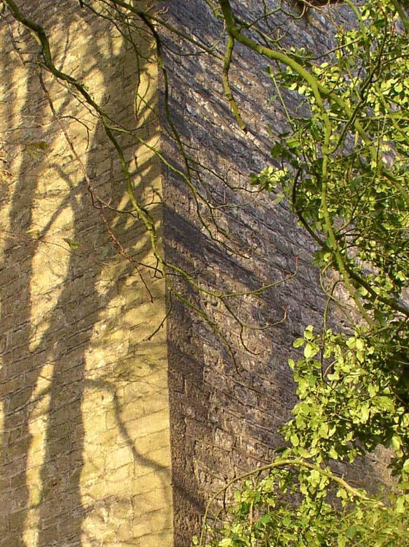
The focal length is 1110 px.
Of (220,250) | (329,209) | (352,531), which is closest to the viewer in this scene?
(352,531)

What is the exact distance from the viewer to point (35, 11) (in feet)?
33.9

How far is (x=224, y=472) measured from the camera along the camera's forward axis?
7.80 metres

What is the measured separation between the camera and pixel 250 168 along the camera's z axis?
9820mm

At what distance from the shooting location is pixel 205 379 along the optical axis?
8035 millimetres

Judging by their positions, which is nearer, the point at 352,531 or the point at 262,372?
the point at 352,531

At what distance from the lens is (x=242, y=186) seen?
959 cm

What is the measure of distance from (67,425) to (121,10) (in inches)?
131

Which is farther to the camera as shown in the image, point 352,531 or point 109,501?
point 109,501

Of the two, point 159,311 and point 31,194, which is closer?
point 159,311

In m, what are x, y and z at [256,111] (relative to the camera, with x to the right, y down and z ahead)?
(0.46, -1.43, 10.31)

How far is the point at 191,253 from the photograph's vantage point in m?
8.45

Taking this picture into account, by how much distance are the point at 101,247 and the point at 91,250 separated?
0.35ft

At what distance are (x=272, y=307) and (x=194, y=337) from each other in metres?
1.48

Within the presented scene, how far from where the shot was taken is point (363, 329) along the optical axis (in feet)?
19.7

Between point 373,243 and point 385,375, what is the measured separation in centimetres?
83

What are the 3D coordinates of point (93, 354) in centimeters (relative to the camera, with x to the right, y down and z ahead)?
(-81, 59, 813)

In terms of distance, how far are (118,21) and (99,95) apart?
1021 millimetres

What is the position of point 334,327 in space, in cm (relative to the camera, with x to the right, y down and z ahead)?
(118, 50, 1019)

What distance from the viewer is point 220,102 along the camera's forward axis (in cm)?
974

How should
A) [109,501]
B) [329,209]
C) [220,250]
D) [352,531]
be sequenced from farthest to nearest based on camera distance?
1. [220,250]
2. [109,501]
3. [329,209]
4. [352,531]

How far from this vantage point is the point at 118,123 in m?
8.34

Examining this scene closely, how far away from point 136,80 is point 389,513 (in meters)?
4.89
